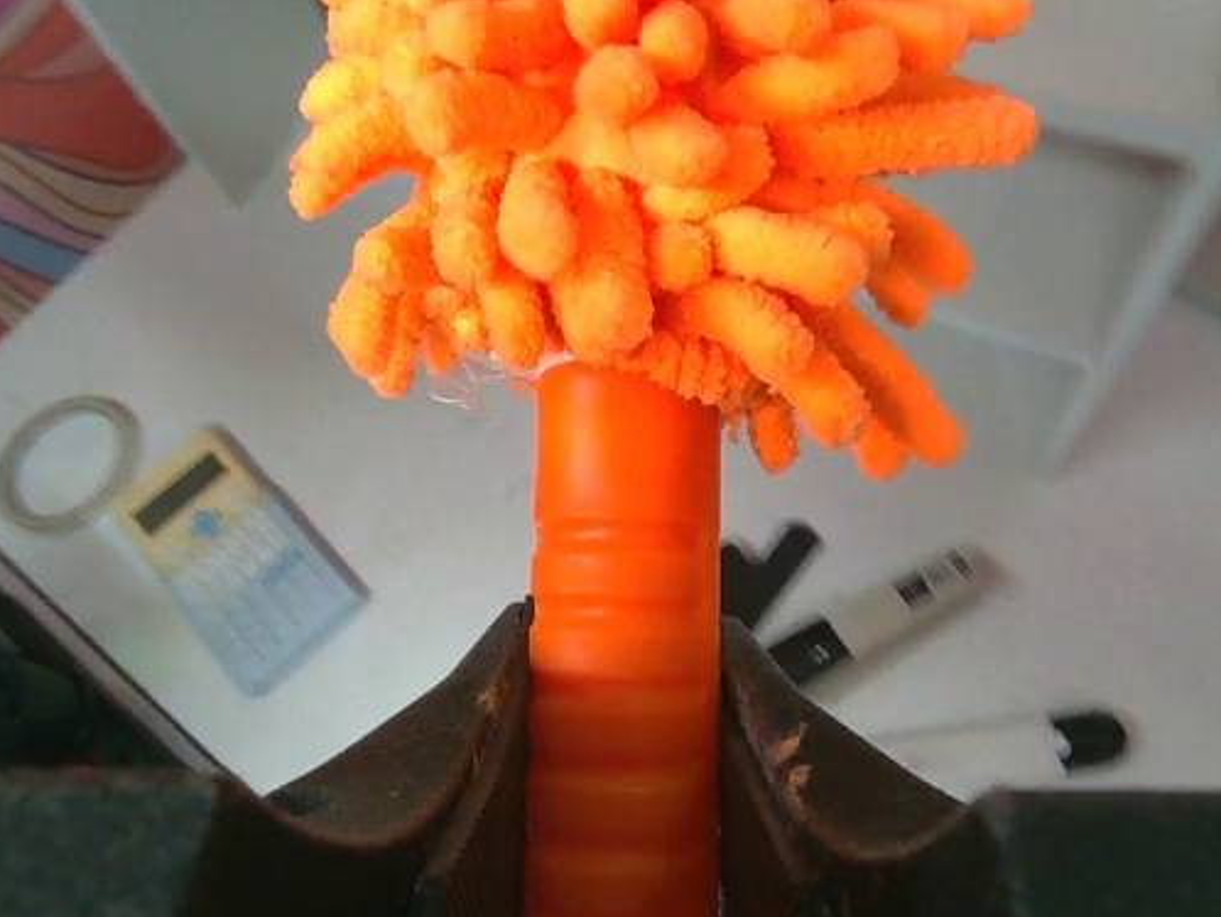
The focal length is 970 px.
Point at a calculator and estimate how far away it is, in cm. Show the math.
Position in the image: (258, 582)
Edge pixels: (179, 607), (294, 508)
Span in pixels = √((294 − 179)² + (607 − 508)²) = 152 px
True span ≈ 8.4 cm
Distance = focal length × true span / span in pixels = 970 × 8.4 / 152 = 53.6 cm
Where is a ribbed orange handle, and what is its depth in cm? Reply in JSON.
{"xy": [623, 776], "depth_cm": 11.2}
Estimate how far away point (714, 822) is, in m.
0.115
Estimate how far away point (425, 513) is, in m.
0.565
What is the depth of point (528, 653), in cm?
12.2
